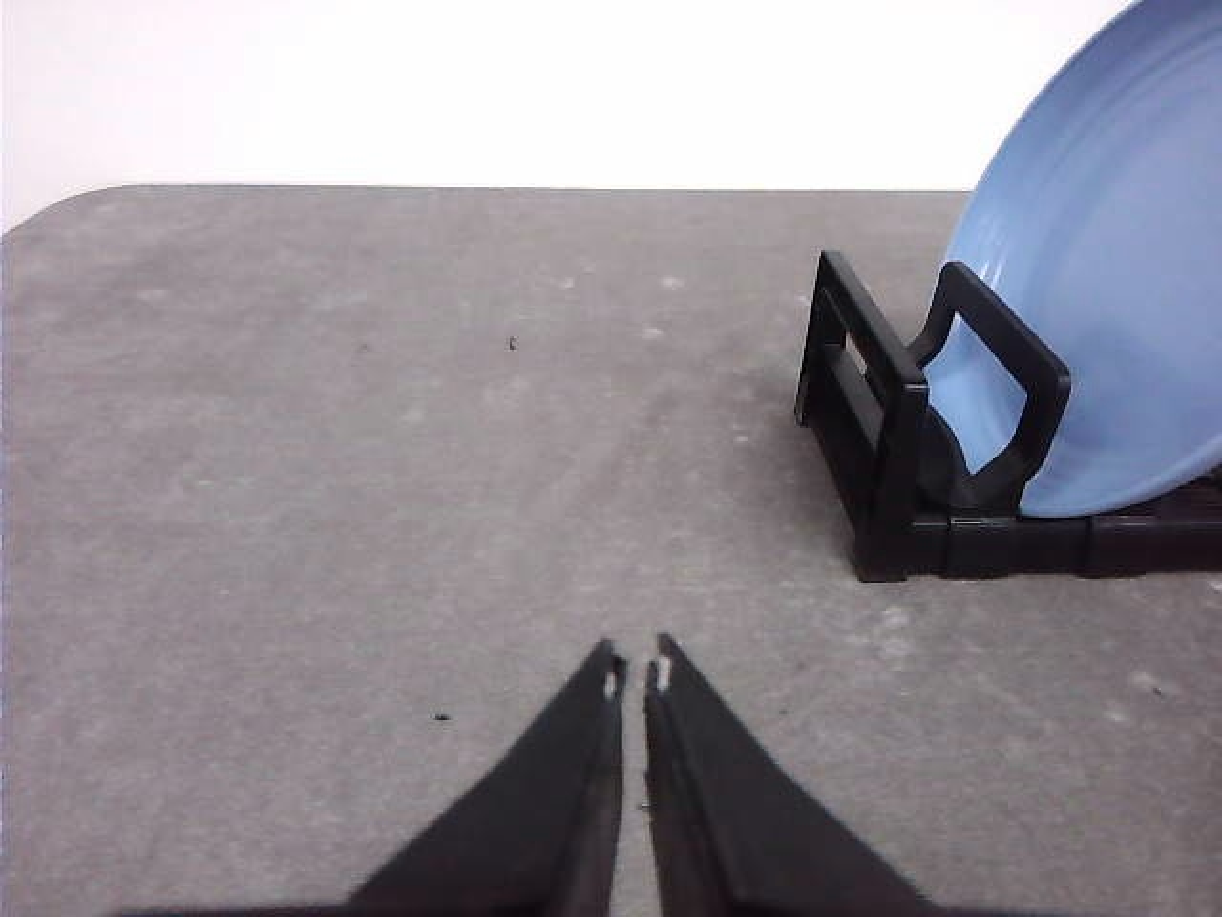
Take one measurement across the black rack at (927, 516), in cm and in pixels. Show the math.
Real size ≈ 9.5 cm
Edges: (1008, 310), (1008, 574)
Size in the image = 574 - 310 = 264 px
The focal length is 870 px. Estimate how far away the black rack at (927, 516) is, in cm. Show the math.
Depth = focal length · real size / size in the image = 870 · 9.5 / 264 = 31.3 cm
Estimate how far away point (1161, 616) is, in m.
0.300
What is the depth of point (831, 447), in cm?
36.8
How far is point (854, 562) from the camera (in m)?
0.320
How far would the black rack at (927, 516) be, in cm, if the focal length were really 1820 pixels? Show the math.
Depth = focal length · real size / size in the image = 1820 · 9.5 / 264 = 65.5 cm
